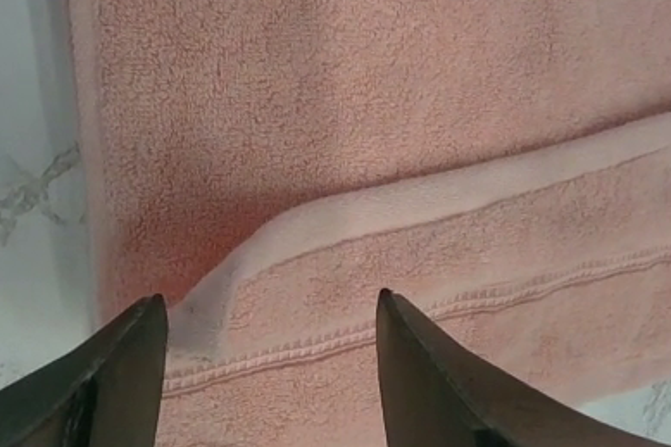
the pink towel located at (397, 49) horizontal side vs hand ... right
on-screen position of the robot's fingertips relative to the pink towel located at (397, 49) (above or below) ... below
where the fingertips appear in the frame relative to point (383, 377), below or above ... above
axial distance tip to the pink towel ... 8.6 centimetres
